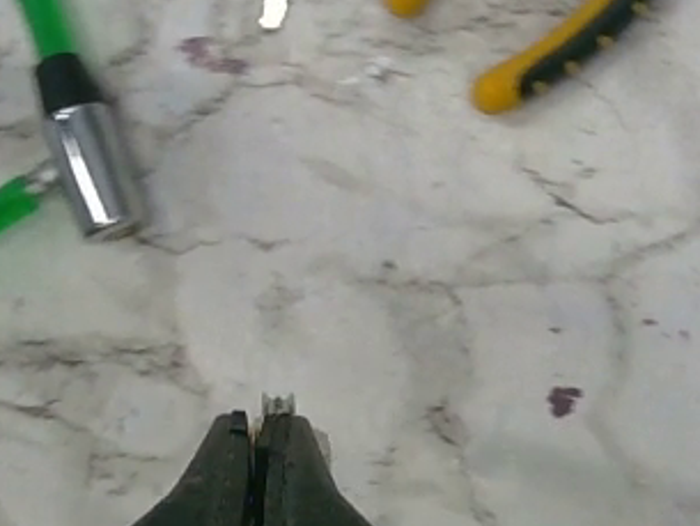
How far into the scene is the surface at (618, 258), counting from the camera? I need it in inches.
Around 9.3 in.
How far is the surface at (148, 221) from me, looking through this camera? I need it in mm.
The camera is 287 mm from the surface at (148, 221).
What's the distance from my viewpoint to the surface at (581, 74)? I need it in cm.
It's roughly 24.0 cm from the lens.
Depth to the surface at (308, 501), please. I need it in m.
It's 0.101 m away.
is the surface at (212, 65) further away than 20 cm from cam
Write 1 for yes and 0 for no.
1
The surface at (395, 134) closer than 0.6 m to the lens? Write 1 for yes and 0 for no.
1
